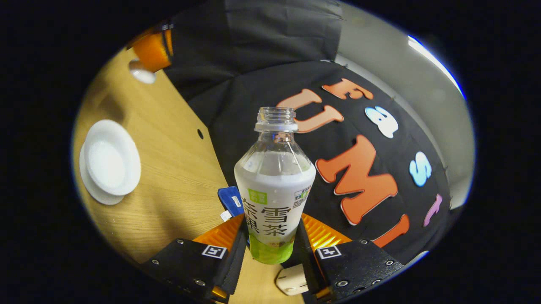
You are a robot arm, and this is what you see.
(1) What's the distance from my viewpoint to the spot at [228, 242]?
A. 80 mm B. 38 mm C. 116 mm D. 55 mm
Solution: A
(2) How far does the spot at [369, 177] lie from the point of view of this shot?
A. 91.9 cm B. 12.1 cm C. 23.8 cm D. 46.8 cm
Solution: D
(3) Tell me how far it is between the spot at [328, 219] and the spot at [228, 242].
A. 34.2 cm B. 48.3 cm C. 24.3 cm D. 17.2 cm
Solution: B
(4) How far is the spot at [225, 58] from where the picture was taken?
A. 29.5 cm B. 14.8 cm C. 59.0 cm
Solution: C
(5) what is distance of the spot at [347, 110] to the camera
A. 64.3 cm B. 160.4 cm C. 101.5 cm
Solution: A
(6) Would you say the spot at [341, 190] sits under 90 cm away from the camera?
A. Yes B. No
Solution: A
